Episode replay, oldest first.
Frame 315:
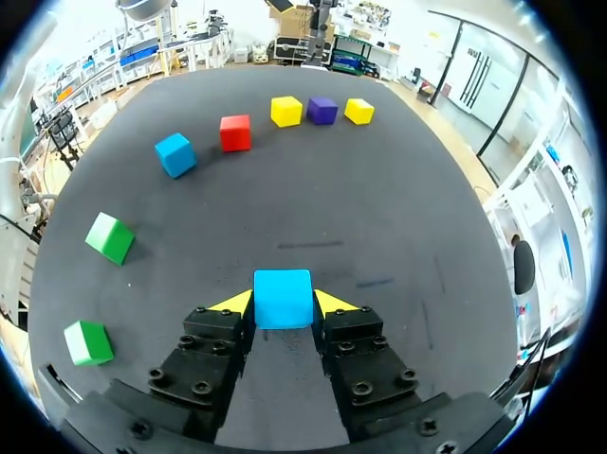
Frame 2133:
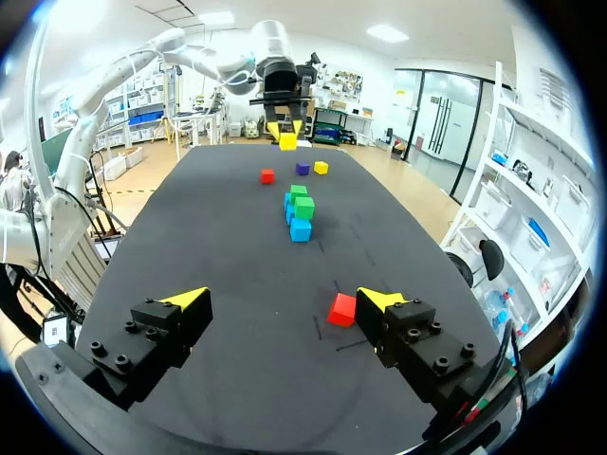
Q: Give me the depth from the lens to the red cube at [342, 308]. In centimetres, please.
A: 21.5 centimeters
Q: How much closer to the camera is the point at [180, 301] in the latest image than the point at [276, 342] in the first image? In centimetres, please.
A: 3.5 centimeters
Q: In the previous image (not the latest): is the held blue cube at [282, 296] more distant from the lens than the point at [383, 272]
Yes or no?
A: no
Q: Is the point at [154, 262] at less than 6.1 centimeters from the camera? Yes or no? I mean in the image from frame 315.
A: no
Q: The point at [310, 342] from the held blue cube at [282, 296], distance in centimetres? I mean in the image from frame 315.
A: 5.0 centimeters
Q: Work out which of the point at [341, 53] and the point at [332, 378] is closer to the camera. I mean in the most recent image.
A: the point at [332, 378]
